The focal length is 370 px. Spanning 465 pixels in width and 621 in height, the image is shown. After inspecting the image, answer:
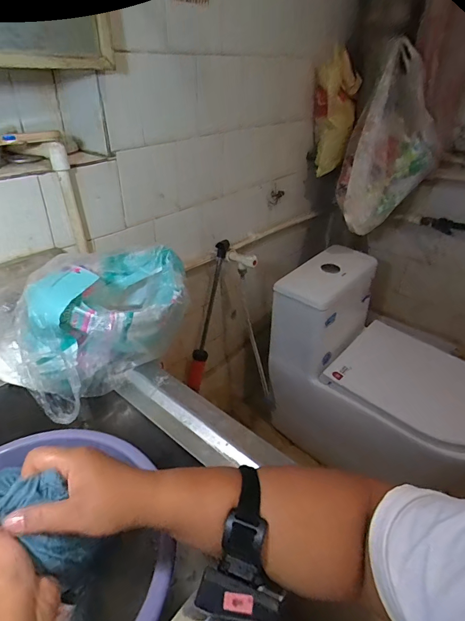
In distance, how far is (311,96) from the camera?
1.10 metres

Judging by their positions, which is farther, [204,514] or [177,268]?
[177,268]

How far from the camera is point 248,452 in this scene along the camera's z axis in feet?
1.53

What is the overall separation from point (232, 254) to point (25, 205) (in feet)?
1.66

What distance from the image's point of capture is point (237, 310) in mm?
1239

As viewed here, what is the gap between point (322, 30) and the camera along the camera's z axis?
100.9 cm

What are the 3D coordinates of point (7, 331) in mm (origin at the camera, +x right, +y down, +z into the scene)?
(-332, 31, 542)

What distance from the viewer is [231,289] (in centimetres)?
119.5

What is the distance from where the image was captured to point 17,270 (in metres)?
0.61

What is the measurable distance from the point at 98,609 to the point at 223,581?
23.9 centimetres

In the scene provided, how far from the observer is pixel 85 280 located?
516 mm

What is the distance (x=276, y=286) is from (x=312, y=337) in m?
0.18

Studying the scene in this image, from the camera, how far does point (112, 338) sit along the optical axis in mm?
546

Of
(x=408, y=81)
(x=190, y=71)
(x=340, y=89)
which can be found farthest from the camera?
(x=340, y=89)

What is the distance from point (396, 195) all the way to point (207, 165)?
58.7cm

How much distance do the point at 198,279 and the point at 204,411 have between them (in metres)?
0.60

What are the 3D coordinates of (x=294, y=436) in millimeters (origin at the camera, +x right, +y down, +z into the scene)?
(225, 457, 1336)

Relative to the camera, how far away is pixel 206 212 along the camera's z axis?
0.95 meters

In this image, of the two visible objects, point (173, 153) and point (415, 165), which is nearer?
point (173, 153)

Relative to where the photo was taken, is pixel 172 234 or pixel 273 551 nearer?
pixel 273 551

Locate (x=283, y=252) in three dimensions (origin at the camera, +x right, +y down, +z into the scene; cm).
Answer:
(19.8, -22.7, 143.4)

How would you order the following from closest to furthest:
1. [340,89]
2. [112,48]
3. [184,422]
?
[184,422], [112,48], [340,89]

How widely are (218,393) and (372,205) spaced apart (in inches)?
30.90
